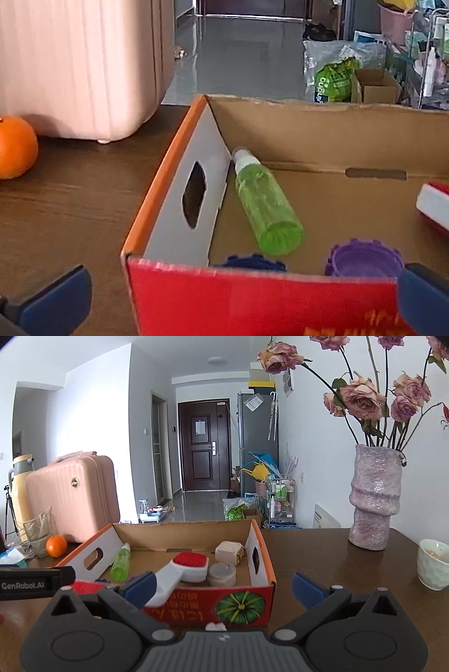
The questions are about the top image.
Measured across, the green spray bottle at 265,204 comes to 3.2 centimetres.
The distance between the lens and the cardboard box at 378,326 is 22.4 centimetres.
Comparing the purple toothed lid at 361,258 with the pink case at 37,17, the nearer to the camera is the purple toothed lid.
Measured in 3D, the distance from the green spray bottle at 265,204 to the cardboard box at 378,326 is 13.7 centimetres.
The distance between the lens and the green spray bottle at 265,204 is 34.0 centimetres.
